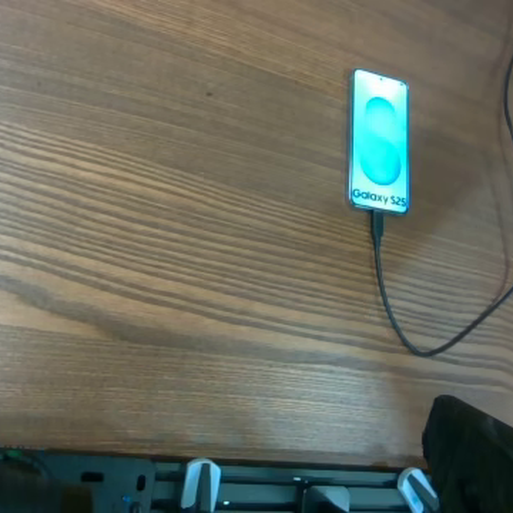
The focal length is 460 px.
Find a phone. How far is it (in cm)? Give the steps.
Position in the image: (379, 128)
Opposite edges: (379, 74), (379, 210)
Apparent span = 210 - 74 = 136 px
Real span ≈ 14.2 cm
Depth = focal length · real span / apparent span = 460 · 14.2 / 136 = 48.0 cm
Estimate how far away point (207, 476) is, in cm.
34.3
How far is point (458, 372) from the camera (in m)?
0.470
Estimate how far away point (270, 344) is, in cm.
40.4
